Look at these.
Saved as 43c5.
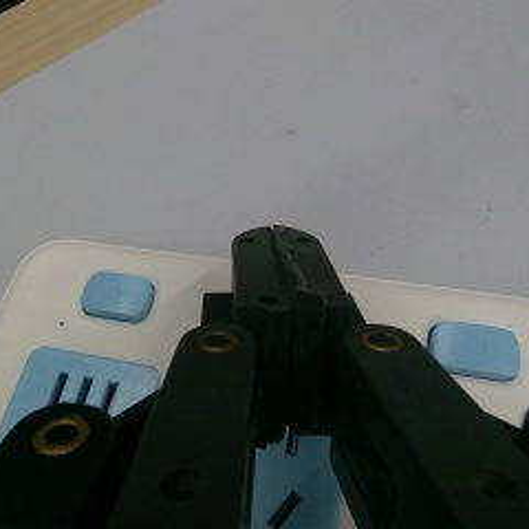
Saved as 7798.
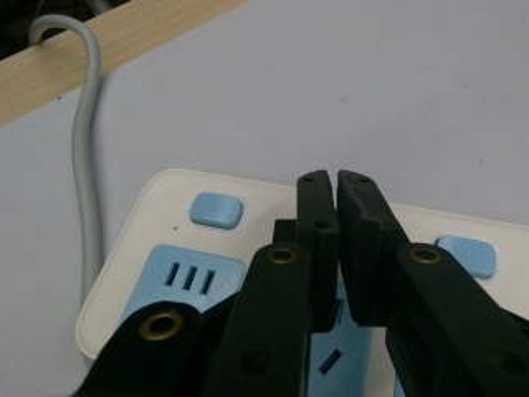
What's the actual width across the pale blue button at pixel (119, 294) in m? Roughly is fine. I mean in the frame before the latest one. 0.01
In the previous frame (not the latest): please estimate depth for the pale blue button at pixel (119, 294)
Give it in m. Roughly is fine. 0.12
